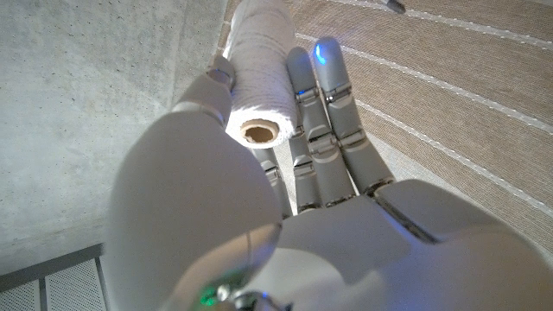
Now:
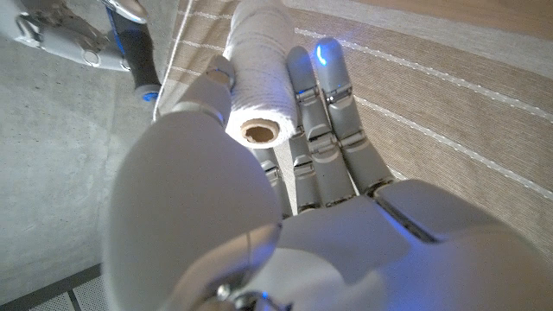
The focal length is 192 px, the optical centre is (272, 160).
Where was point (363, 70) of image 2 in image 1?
[432, 43]
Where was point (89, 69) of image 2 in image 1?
[155, 53]
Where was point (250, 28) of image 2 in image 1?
moved
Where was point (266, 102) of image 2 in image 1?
moved
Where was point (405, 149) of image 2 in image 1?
[479, 133]
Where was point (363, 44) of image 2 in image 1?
[435, 13]
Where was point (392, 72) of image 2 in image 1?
[471, 43]
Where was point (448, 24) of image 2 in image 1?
out of view
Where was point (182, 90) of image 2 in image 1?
hidden
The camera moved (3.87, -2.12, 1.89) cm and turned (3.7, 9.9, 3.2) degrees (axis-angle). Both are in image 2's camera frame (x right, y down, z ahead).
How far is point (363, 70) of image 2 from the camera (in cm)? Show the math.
Same point in image 1: (432, 43)
Lens distortion: small, but non-square pixels can throw off triangulation
Depth ≈ 49.4 cm
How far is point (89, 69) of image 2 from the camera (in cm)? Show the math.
Same point in image 1: (155, 53)
Lens distortion: small, but non-square pixels can throw off triangulation
Depth ≈ 76.5 cm
